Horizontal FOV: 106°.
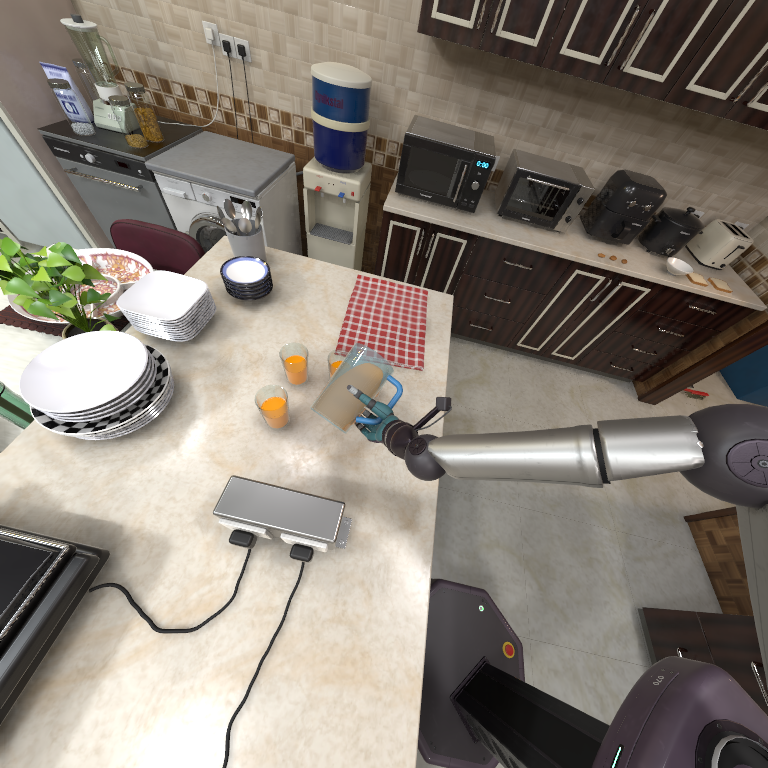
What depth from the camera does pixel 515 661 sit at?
1.107 metres

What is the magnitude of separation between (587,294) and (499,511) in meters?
1.460

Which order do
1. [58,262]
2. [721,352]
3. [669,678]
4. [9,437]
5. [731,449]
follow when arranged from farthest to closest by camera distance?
1. [721,352]
2. [9,437]
3. [58,262]
4. [669,678]
5. [731,449]

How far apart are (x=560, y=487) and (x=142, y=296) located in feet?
7.356

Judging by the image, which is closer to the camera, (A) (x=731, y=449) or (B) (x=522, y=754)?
(A) (x=731, y=449)

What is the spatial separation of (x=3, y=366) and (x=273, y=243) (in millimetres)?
1441

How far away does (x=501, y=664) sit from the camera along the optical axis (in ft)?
3.595

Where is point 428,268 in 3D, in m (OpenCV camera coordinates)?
(0.293, -0.761, 1.900)

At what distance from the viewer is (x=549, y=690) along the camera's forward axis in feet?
4.167

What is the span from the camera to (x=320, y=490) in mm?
674

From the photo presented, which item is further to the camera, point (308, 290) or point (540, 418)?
point (540, 418)

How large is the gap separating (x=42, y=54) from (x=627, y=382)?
4431 millimetres

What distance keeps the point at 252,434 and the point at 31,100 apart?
248.2 centimetres

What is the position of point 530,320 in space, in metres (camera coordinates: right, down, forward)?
(1.055, -0.457, 2.076)

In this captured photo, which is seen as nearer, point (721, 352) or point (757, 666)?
point (757, 666)

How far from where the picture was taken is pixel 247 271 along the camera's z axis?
0.949 m

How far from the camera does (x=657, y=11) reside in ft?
3.680

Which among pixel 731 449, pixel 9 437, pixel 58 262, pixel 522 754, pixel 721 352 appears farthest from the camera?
pixel 721 352

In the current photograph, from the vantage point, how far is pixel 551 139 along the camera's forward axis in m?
1.722

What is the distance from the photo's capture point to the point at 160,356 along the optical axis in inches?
28.48

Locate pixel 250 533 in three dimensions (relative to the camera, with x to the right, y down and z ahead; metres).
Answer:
(-0.239, 0.267, 0.516)

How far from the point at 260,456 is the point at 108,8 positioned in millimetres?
2798

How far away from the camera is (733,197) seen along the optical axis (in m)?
1.774
